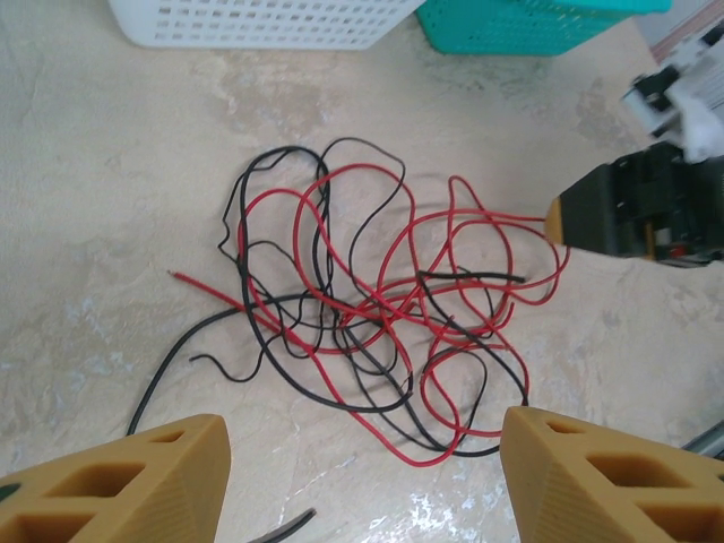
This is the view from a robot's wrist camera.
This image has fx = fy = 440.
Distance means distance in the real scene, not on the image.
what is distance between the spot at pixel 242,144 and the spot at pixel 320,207 2.7 in.
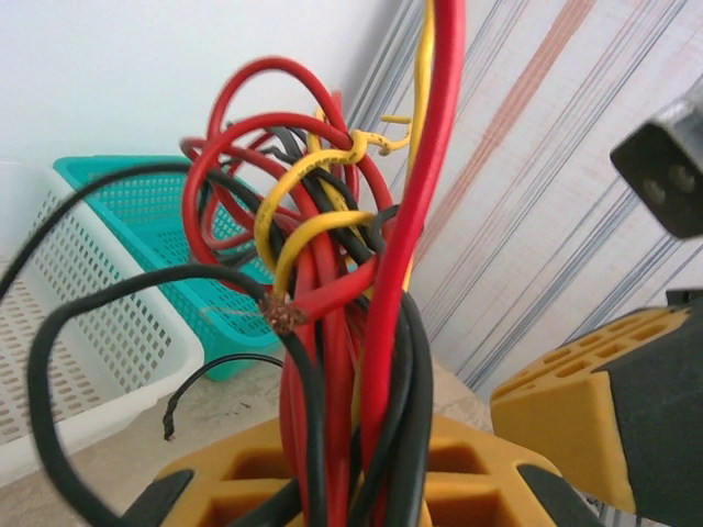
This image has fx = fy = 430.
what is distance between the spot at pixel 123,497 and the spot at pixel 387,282 15.2 in.
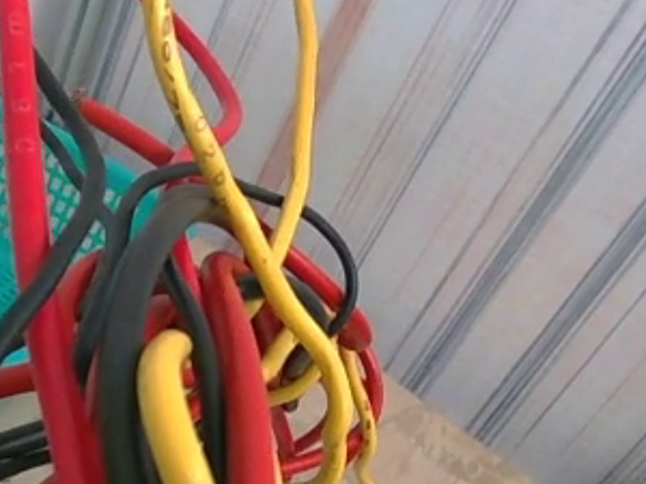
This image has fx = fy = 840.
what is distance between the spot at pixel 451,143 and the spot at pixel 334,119 4.3 in.
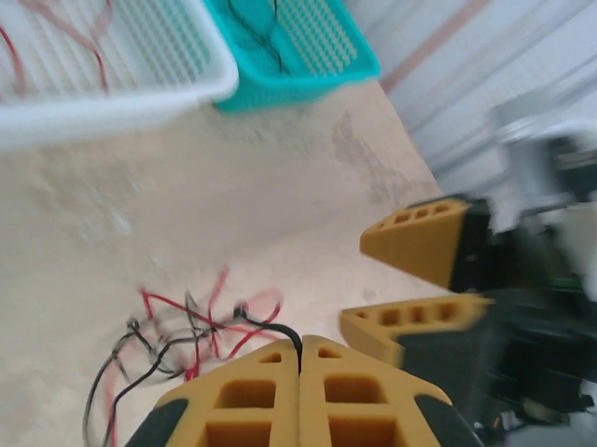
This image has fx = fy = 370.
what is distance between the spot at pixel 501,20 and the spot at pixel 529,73 4.1 in.
